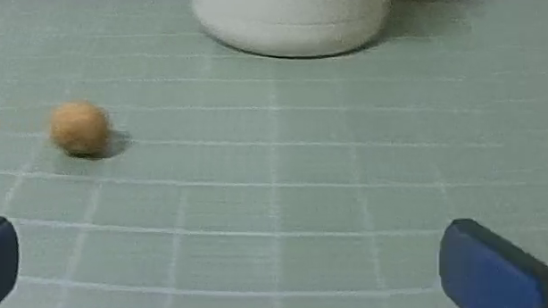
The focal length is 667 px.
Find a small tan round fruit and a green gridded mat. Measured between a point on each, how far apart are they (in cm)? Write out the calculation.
Small tan round fruit: pixel (78, 127), depth ≈ 29.5 cm
Green gridded mat: pixel (337, 176), depth ≈ 29.6 cm
Gap in the image plane ≈ 11.9 cm
Depth gap = 29.6 - 29.5 = 0.1 cm
Straight-line distance = √(gap in the image plane² + depth gap²) = √(11.9² + 0.1²) = 11.9 cm
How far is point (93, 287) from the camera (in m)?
0.23
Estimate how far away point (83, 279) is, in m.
0.23
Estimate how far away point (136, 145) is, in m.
0.32
